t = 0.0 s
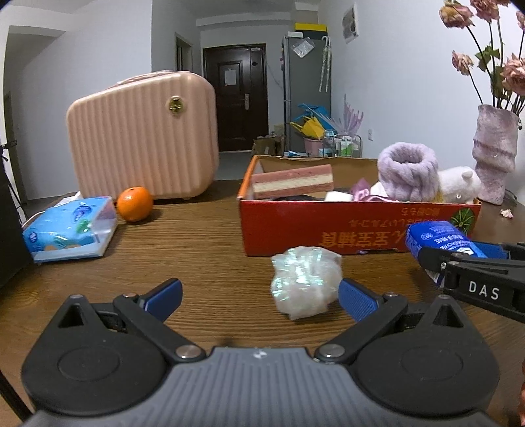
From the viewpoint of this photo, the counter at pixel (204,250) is 1.0 ft away.
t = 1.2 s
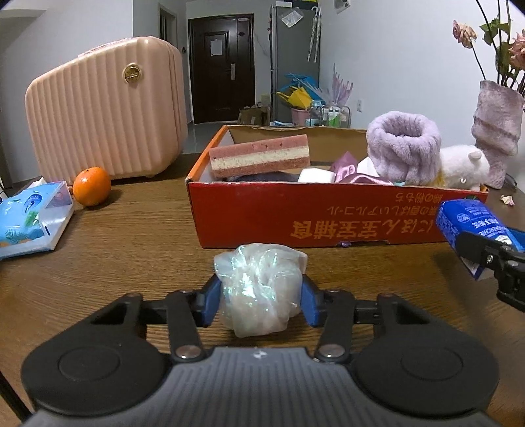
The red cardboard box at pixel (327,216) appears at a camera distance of 0.7 ft.
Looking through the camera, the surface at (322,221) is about 0.7 ft away.
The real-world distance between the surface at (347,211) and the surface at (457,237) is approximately 0.3 ft.
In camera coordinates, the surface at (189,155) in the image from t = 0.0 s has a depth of 1.3 ft.
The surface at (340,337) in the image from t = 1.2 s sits 0.2 ft from the camera.
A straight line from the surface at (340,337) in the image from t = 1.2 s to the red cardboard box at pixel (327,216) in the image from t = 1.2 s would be 0.5 ft long.
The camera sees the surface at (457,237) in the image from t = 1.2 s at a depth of 0.5 ft.
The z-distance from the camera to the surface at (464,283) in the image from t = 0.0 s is 0.4 ft.
